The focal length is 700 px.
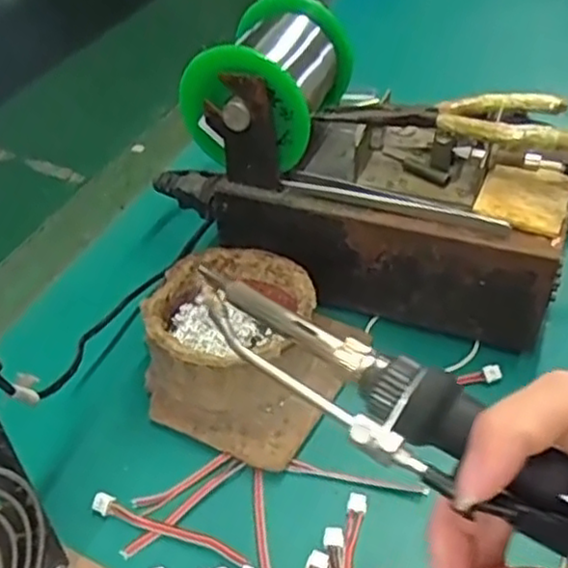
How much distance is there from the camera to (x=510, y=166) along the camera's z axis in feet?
1.188

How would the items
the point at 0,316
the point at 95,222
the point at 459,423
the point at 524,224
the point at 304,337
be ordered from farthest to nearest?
the point at 95,222 > the point at 0,316 > the point at 524,224 > the point at 304,337 > the point at 459,423

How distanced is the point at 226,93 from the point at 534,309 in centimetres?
18.5

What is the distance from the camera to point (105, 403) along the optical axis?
35.8 centimetres

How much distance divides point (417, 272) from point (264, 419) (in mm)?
107

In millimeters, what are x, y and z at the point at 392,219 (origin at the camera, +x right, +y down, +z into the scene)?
(54, -32, 351)

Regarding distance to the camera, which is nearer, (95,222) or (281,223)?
(281,223)

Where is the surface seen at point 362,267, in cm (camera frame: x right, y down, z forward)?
(4.1, -0.9, 37.3)

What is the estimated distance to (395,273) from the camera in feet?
1.198

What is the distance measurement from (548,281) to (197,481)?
0.619 feet

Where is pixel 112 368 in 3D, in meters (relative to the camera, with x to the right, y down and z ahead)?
(-0.091, 0.045, 0.370)

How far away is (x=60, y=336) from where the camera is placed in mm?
426

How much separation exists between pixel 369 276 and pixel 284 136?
0.086m

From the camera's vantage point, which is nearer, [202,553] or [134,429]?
[202,553]

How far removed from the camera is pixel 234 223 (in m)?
0.388

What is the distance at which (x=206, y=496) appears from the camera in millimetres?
318

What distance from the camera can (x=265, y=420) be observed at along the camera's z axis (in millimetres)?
335

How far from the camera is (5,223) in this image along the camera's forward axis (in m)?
0.505

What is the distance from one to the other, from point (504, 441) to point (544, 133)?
210 mm

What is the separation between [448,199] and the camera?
36.0 cm

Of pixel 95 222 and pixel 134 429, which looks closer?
pixel 134 429

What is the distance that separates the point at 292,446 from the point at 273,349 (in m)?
0.047

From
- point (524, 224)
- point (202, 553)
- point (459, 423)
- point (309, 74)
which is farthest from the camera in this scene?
point (309, 74)
